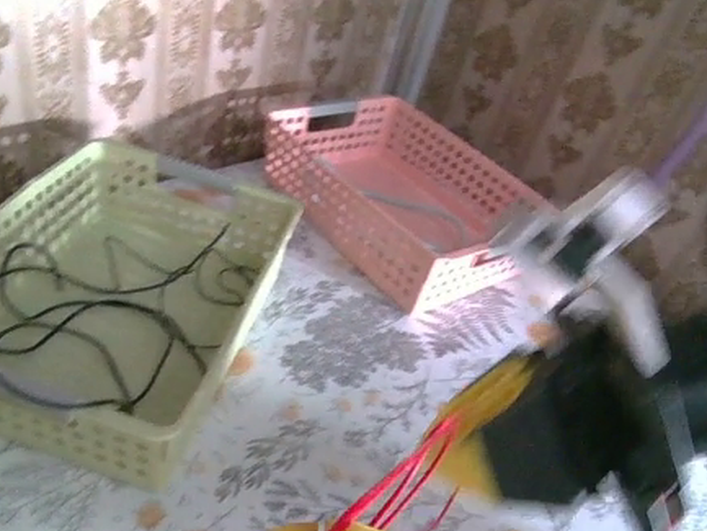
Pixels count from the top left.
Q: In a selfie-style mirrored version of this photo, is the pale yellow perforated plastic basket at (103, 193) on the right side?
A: yes
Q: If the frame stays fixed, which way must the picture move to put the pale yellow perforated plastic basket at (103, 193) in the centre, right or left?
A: right
